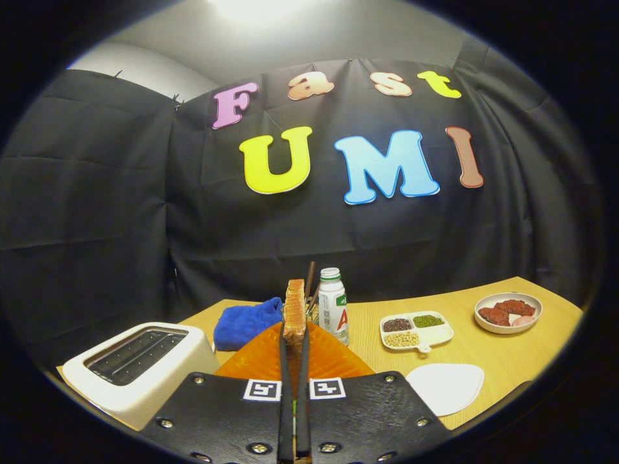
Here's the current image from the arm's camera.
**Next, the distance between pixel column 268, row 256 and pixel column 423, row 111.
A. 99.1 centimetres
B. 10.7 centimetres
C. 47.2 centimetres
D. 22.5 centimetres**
A

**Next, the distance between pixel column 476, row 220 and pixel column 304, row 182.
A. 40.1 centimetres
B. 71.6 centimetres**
B

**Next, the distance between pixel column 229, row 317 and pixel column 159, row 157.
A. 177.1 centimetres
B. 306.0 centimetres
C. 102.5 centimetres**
C

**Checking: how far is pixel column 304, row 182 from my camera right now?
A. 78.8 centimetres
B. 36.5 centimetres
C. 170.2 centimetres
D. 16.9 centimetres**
A

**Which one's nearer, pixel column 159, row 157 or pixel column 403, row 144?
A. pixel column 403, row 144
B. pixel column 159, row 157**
A

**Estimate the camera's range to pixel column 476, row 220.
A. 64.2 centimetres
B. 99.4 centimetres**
A

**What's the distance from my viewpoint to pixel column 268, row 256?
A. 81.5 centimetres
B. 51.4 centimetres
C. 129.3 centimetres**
A

